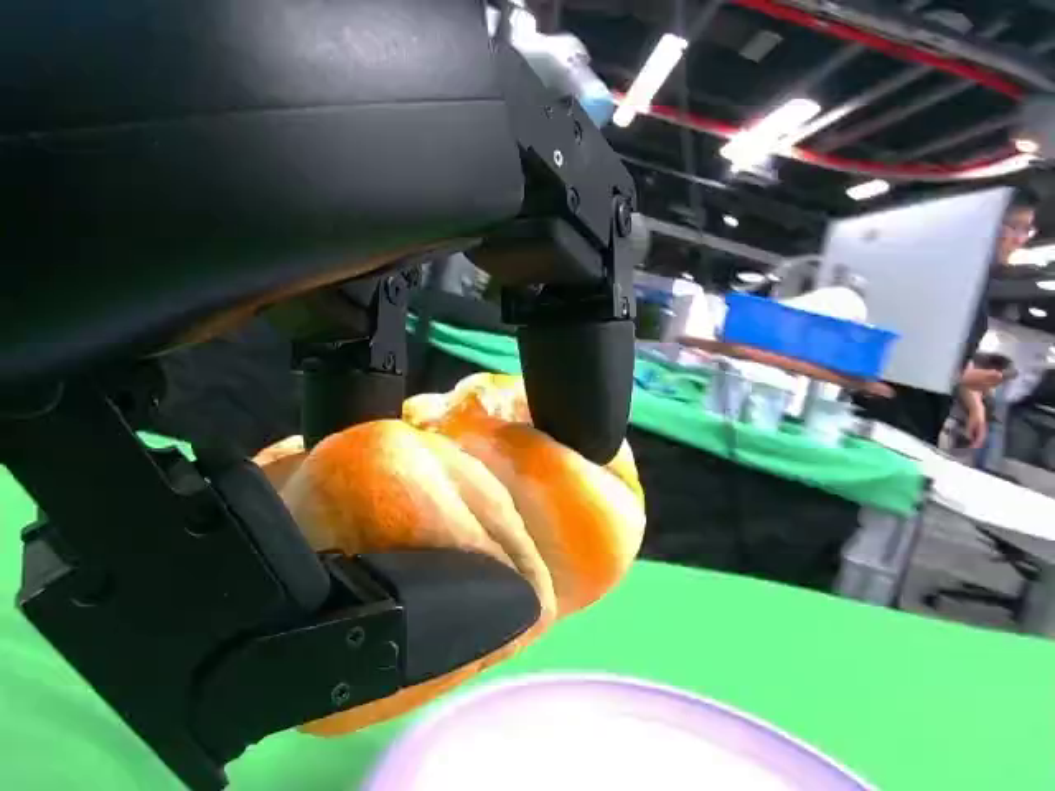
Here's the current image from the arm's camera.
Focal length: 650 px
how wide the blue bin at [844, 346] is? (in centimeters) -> 6.2 centimeters
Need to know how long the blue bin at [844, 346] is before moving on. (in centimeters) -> 21.5 centimeters
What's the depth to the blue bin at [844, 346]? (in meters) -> 0.869 meters
